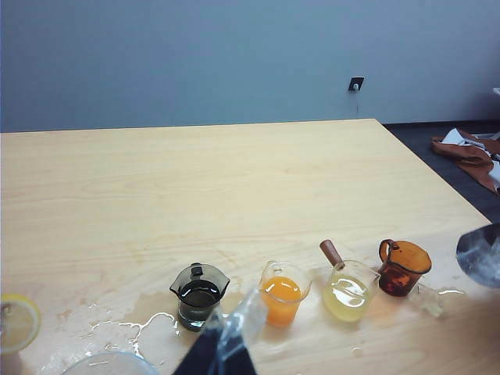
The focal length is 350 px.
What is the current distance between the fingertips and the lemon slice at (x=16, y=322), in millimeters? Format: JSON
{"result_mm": 305}

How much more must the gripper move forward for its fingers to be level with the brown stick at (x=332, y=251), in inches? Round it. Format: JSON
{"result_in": 13}

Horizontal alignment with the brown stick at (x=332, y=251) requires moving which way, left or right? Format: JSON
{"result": "right"}

